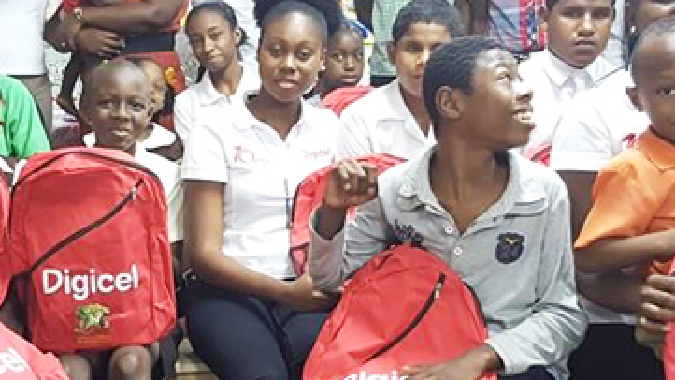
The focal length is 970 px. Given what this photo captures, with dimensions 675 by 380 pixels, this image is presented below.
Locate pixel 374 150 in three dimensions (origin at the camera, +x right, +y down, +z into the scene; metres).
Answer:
(0.09, -0.09, 2.38)

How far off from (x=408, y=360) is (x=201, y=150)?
0.74 meters

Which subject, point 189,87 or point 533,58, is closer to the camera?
point 533,58

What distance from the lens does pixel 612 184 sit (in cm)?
184

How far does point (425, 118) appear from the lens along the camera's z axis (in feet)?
7.91

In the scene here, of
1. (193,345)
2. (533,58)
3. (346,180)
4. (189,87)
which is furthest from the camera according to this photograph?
(189,87)

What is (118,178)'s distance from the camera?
204 centimetres

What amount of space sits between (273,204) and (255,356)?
40 centimetres

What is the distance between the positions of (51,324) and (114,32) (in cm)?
151

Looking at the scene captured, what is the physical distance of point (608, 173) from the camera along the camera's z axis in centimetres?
185

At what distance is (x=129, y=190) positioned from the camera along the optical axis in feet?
6.68

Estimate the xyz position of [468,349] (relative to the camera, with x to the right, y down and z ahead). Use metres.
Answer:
(0.23, 0.28, 1.73)

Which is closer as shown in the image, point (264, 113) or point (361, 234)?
point (361, 234)

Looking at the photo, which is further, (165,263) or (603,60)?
(603,60)

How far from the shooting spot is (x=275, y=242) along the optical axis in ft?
7.27

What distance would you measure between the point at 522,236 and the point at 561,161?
371mm

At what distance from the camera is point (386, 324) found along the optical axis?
1.76m

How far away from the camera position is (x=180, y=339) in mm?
2329

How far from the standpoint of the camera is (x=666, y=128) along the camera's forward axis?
1880mm

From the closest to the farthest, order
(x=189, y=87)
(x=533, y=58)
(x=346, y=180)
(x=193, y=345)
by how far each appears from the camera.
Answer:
(x=346, y=180) < (x=193, y=345) < (x=533, y=58) < (x=189, y=87)

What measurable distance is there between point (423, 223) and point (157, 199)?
0.59 meters

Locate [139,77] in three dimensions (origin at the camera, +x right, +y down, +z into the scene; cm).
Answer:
(-49, -28, 239)

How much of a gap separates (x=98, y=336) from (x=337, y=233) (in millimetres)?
560
